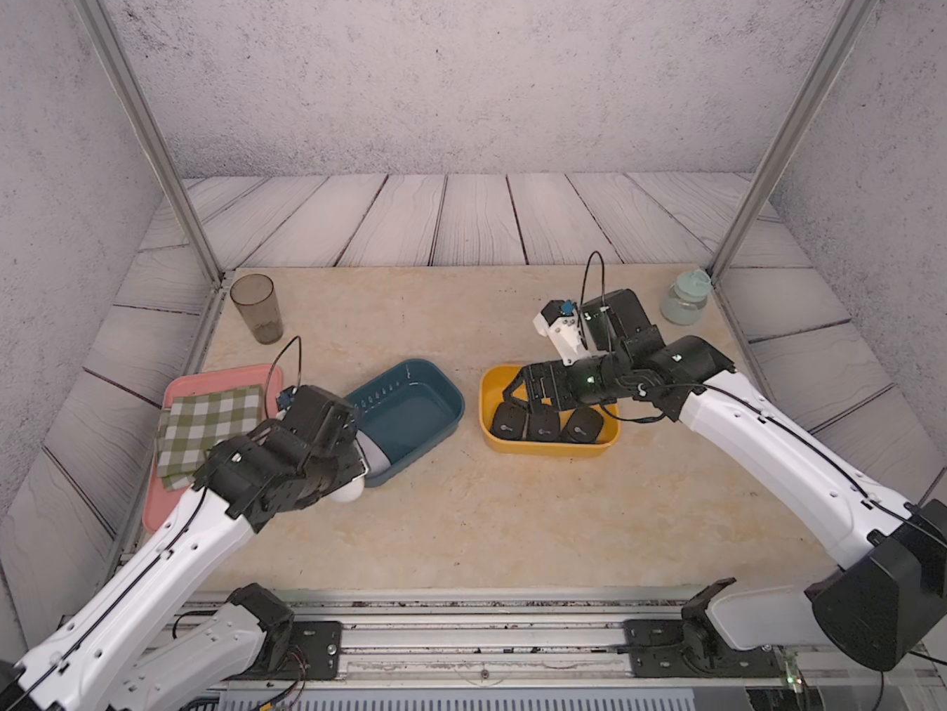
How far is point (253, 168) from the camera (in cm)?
107.2
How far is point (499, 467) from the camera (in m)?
0.931
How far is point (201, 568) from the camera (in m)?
0.460
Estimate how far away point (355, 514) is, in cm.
88.0
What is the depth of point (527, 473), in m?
0.926
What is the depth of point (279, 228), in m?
1.194
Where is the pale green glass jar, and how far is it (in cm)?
(681, 305), 109.1 cm
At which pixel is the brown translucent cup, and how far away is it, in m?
(253, 295), 1.020 m
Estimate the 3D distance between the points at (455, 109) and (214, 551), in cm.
81.6
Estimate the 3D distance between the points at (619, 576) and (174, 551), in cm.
65.1
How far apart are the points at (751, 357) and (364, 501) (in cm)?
85.9
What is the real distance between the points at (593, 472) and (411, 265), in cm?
61.9
